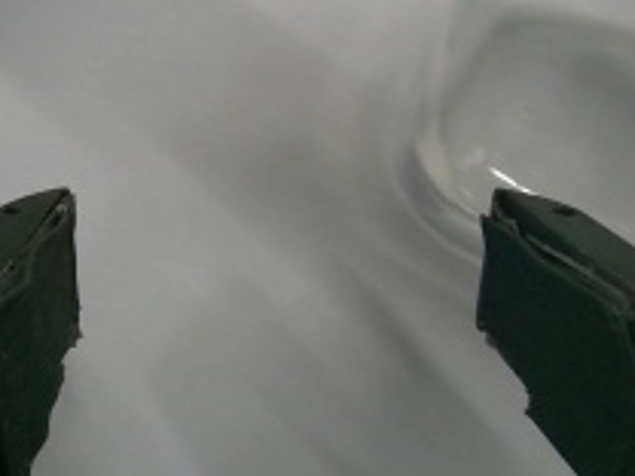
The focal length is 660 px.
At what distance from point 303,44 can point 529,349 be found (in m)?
0.103

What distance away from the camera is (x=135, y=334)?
0.406ft

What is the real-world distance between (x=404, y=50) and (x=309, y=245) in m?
0.060

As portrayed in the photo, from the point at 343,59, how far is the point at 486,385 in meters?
0.083

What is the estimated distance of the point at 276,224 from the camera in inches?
5.45

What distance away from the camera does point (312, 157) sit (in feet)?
0.484

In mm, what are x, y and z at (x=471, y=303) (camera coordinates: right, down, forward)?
(29, 12, 134)

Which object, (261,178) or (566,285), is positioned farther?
(261,178)

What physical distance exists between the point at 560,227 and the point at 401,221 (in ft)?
0.185

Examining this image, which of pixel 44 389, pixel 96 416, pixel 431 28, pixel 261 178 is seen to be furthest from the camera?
pixel 431 28

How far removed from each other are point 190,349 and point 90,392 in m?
0.020

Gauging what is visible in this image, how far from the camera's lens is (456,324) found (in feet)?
0.431

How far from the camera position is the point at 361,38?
16.7cm

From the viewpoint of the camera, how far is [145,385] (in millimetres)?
119

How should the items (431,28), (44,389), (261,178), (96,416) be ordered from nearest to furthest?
1. (44,389)
2. (96,416)
3. (261,178)
4. (431,28)

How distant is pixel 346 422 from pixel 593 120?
8.9 cm

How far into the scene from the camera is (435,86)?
16.0 cm

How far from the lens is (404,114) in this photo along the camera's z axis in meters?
0.155

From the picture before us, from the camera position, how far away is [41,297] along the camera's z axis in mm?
74

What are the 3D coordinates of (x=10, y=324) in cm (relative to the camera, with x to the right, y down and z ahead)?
(-3.1, 0.9, 6.4)

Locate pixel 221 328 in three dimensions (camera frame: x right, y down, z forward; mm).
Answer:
(-19, 17, 126)

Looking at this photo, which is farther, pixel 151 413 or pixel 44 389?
pixel 151 413

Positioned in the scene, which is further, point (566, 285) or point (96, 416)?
point (96, 416)
